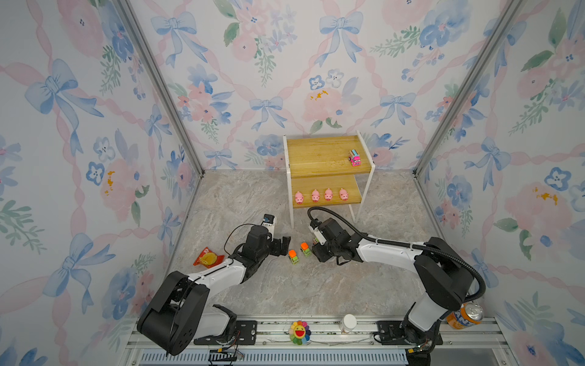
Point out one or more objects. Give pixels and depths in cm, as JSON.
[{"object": "aluminium base rail", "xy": [442, 343], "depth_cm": 73.2}, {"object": "white round knob", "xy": [349, 322], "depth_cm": 70.8}]
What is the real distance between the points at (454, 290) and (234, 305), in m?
0.676
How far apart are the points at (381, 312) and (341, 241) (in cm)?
32.5
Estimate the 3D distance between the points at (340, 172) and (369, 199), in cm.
41.8
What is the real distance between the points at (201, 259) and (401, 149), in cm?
105.4
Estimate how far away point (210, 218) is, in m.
1.047
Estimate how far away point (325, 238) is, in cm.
73.8
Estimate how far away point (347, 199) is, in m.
0.894
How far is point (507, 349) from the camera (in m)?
0.733
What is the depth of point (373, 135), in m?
1.089
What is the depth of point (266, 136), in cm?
108.5
